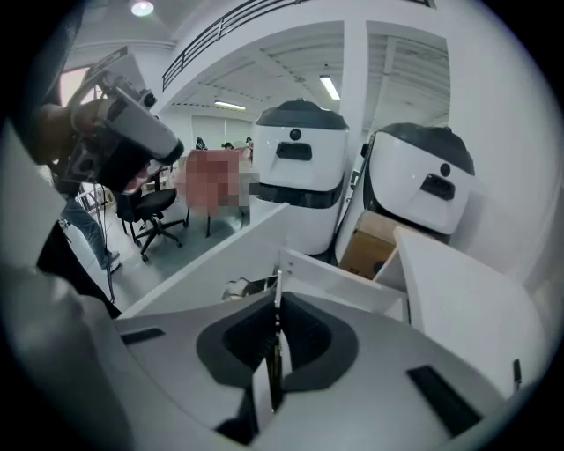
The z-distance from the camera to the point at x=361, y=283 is 23 cm.
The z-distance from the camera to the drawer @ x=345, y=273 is 25 cm.
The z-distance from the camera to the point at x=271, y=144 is 58 cm.
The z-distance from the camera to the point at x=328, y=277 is 27 cm.
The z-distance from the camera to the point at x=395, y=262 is 20 cm.
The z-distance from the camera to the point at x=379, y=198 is 50 cm.
